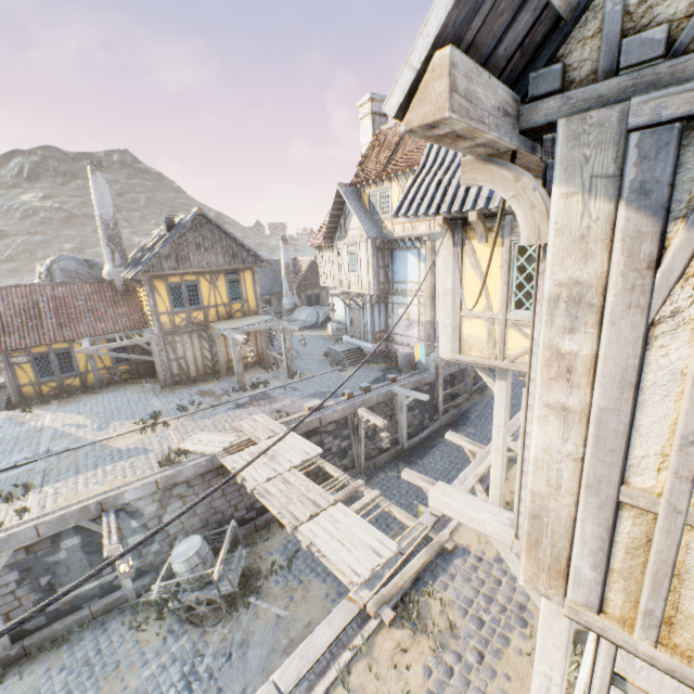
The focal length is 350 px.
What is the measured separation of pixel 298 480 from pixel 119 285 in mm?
17470

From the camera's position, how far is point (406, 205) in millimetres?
7129

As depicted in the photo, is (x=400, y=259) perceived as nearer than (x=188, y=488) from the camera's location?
No

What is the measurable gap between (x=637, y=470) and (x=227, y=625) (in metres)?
11.5

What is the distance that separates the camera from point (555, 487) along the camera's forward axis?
2199 mm

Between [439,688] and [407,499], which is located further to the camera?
[407,499]

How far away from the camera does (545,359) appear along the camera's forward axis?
6.76 feet

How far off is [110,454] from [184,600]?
19.3 feet

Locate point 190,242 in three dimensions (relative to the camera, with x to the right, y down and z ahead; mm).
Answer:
(-8008, -5348, 17734)

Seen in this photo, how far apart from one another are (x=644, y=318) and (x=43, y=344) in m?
22.7

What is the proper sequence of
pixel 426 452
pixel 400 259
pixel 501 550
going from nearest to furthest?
pixel 501 550 → pixel 426 452 → pixel 400 259

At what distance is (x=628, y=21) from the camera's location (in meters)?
1.58

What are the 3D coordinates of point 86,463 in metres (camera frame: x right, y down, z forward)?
(-8.95, 4.00, 11.91)

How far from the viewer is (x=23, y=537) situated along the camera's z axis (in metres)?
9.01

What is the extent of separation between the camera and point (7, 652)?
351 inches

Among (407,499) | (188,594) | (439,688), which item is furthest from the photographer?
(407,499)

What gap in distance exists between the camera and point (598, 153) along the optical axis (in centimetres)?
168

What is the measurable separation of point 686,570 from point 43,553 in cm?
1334

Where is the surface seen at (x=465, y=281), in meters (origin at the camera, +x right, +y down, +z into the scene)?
(2.39, -1.32, 6.99)

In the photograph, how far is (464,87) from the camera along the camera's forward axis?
146 centimetres

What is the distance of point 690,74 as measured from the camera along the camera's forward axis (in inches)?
57.7

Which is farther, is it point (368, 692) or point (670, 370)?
point (368, 692)

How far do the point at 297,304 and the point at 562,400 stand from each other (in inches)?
1265
